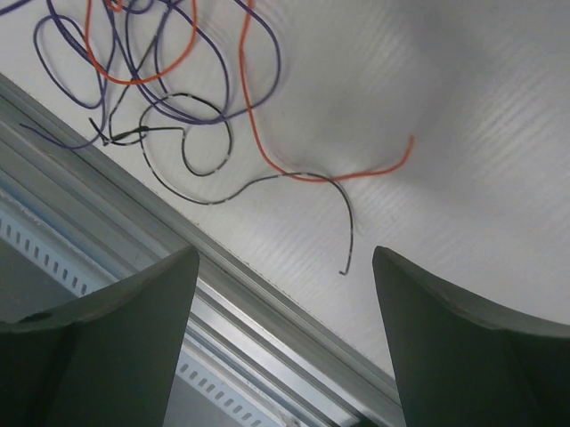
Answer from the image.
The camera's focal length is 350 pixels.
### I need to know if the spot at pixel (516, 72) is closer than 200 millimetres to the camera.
Yes.

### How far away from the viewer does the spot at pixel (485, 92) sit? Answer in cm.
The camera is 15.7 centimetres from the spot at pixel (485, 92).

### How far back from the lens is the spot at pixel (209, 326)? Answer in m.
Around 0.285 metres.

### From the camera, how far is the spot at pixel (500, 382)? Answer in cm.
The camera is 6.1 centimetres from the spot at pixel (500, 382).

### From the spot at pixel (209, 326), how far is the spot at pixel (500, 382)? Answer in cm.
My estimate is 25.5 centimetres.

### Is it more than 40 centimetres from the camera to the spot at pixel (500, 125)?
No.

